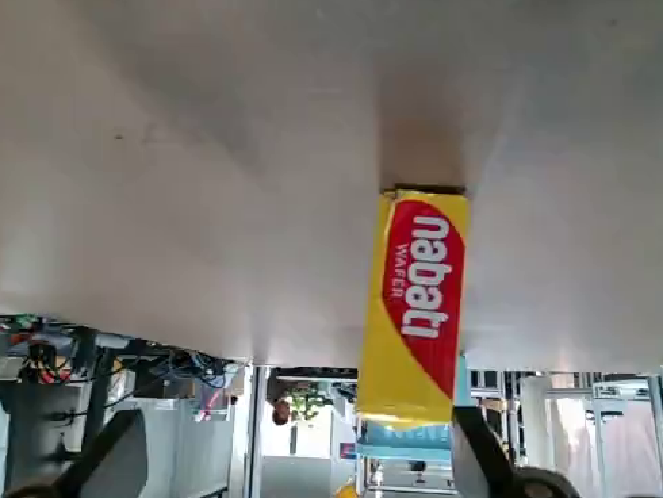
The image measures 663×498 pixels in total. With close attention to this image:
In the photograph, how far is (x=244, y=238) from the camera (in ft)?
0.954

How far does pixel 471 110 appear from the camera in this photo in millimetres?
153

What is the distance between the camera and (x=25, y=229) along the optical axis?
0.289 metres

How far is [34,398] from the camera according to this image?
3.640 ft

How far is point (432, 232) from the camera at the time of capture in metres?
0.204

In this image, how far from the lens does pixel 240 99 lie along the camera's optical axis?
0.152 m

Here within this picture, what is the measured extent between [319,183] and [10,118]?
11.1cm

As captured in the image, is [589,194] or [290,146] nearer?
[290,146]

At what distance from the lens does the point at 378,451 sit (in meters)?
0.875

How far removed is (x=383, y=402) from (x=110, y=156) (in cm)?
13.6

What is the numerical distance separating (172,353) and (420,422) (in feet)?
3.490

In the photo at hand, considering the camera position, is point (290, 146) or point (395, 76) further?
point (290, 146)

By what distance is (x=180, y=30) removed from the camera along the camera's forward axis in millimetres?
123

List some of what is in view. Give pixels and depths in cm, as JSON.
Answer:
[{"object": "box", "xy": [416, 301], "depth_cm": 20.0}]

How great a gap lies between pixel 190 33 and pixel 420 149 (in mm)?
87

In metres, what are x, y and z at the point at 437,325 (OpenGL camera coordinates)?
(0.040, -0.028, -0.197)

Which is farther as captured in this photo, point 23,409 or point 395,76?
point 23,409

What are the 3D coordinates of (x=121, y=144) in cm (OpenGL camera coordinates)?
(-7.4, 3.7, -18.3)
